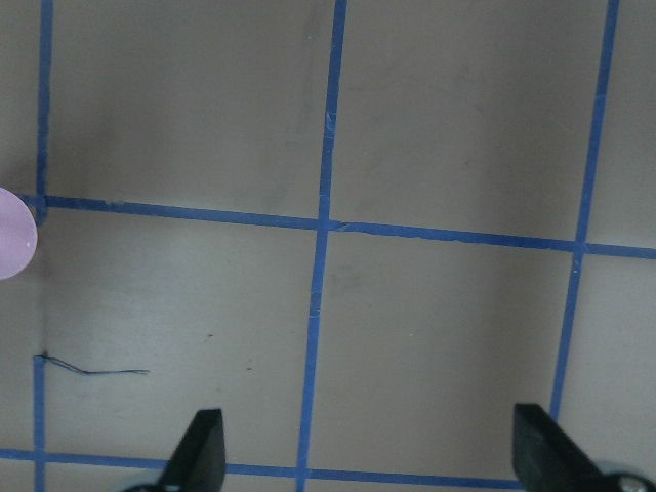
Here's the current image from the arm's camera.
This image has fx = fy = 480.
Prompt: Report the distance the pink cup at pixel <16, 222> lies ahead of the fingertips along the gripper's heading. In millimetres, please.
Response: 255

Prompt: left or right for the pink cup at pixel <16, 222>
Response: left

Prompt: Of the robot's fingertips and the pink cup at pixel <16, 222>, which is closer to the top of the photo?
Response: the pink cup at pixel <16, 222>

